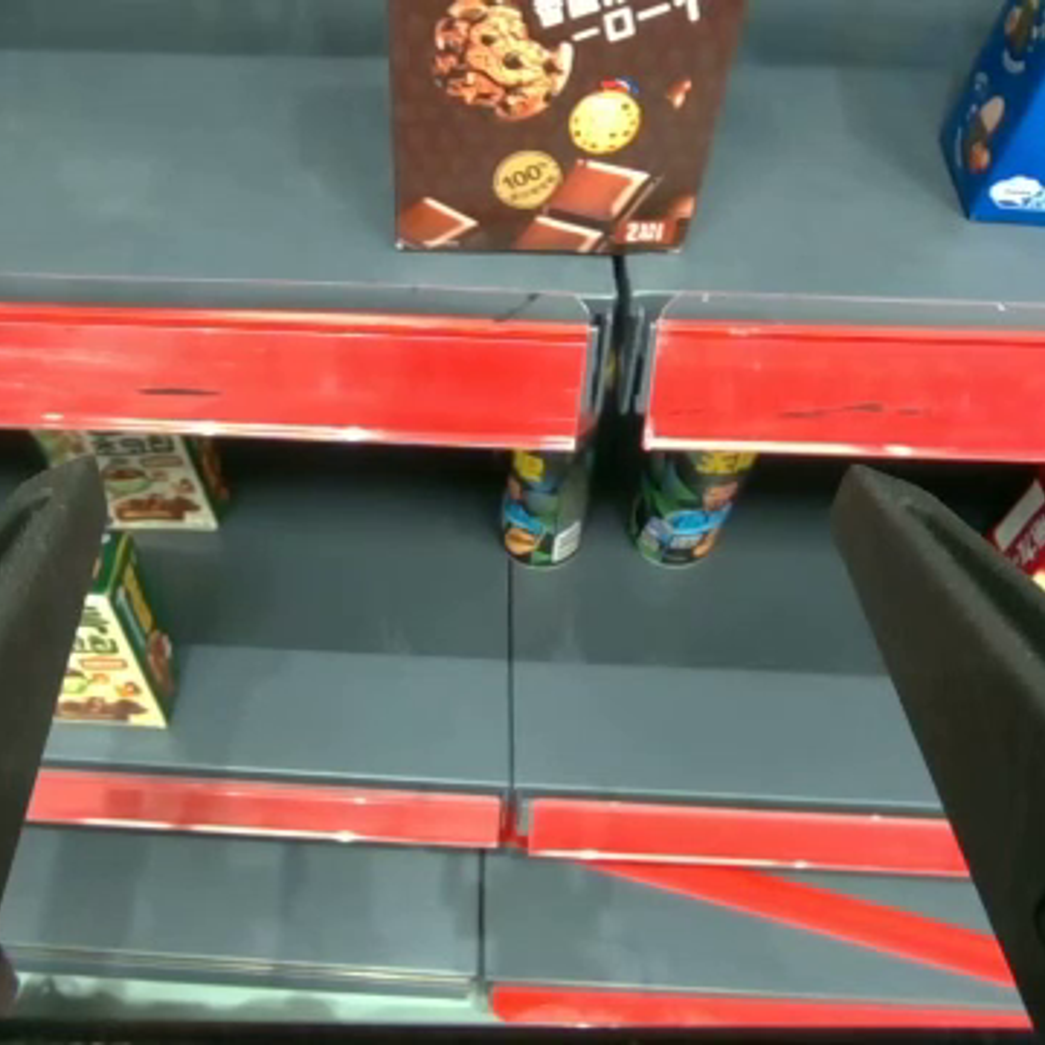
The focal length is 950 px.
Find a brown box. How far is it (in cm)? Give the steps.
Position in the image: (558, 91)
Edge pixels: (393, 126), (715, 126)
Span in the image = 715 - 393 = 322 px
Physical span ~ 9.5 cm
Depth = focal length * physical span / span in the image = 950 * 9.5 / 322 = 28.0 cm
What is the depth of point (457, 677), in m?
0.599
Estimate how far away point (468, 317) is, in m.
0.302
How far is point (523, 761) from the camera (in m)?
0.563
